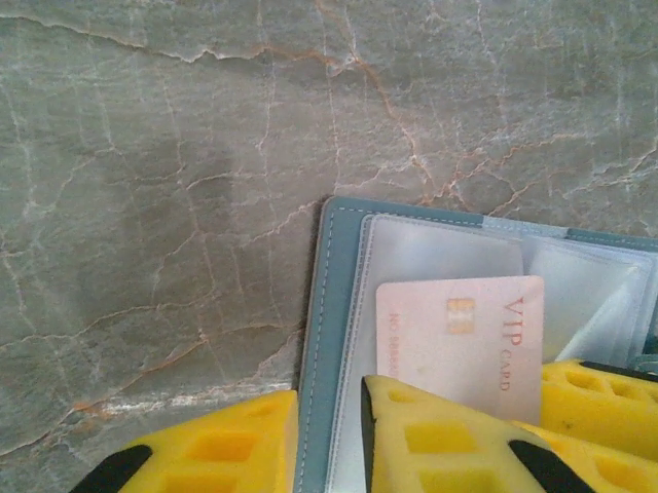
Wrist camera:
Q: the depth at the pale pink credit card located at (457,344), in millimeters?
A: 124 millimeters
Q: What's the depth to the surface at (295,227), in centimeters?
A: 12.2 centimeters
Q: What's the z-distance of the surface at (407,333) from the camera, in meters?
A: 0.125 meters
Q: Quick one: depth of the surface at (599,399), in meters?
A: 0.127 meters
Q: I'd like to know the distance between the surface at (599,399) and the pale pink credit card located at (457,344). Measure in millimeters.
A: 50 millimeters
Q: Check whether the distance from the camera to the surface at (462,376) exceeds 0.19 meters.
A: No
